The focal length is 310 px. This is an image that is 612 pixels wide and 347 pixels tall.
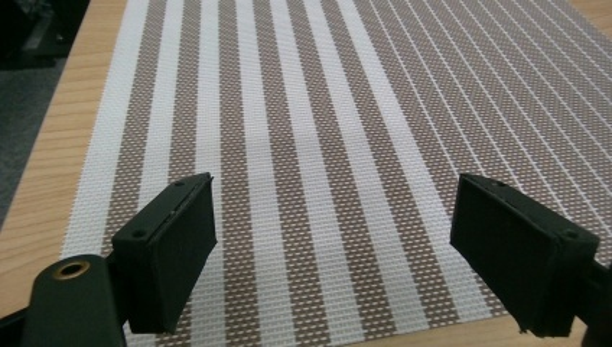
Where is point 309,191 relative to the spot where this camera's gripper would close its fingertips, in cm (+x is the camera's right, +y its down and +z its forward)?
(-0.8, 0.0, 1.9)

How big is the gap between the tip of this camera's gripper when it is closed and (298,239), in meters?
0.023

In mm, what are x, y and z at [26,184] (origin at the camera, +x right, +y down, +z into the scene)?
(-118, 4, 132)

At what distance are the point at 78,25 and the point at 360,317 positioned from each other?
1483 millimetres

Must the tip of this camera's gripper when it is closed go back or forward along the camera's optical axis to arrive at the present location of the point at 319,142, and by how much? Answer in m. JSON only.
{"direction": "forward", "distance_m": 0.033}

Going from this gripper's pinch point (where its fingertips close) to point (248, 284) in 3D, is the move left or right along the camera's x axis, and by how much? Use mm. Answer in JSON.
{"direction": "left", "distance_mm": 30}

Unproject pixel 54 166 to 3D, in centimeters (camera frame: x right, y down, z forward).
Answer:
(-11.1, -0.3, 13.6)

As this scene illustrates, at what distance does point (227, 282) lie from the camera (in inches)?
4.40

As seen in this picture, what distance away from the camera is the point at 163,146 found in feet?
0.469

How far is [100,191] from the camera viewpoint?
13.0cm

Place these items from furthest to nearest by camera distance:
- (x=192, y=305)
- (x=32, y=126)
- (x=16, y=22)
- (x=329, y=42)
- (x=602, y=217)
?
(x=16, y=22) → (x=32, y=126) → (x=329, y=42) → (x=602, y=217) → (x=192, y=305)

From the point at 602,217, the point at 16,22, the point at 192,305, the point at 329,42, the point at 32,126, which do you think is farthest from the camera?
the point at 16,22

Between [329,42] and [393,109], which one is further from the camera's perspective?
[329,42]

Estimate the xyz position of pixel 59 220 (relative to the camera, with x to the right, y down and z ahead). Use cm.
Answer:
(-9.8, 1.8, 12.3)

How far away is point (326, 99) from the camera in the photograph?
0.531 feet

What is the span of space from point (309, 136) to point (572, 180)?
12.0cm

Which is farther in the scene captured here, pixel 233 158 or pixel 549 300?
pixel 233 158

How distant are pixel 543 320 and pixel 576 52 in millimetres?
199

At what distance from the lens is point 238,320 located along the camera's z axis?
10.5cm

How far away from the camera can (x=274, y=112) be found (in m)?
0.156

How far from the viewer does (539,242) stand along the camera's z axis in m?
0.064

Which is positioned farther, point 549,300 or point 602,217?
point 602,217

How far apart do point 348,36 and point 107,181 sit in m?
0.152

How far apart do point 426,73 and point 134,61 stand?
163 millimetres

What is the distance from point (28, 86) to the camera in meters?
1.054

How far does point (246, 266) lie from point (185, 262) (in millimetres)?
42

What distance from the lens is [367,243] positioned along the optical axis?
0.397 feet
